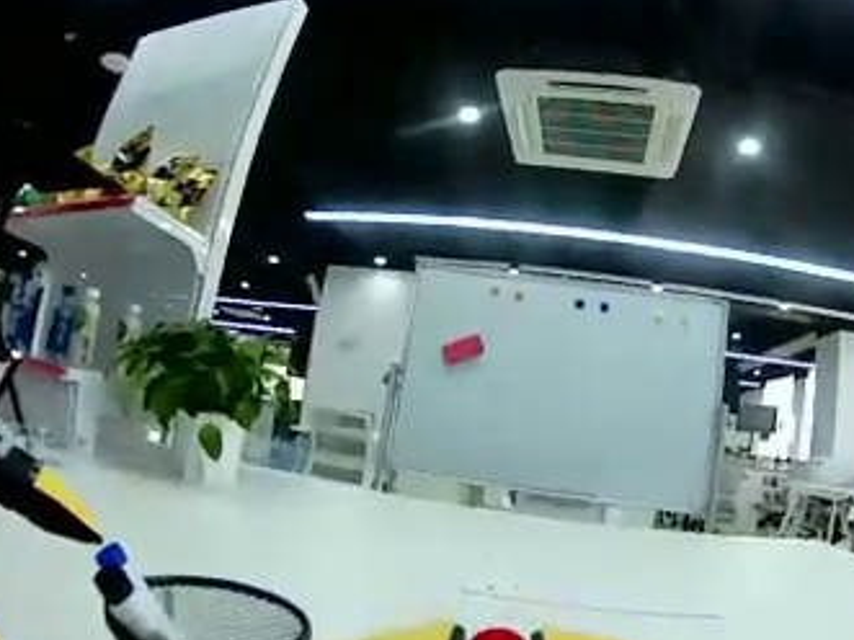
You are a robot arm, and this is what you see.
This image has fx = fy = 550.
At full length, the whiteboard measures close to 86.7 centimetres.
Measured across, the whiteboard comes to 58.2 centimetres.
